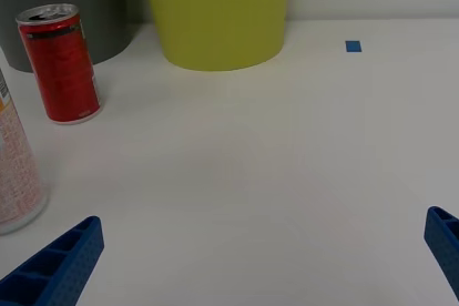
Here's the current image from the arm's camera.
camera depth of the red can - 390 millimetres
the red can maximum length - 111 millimetres
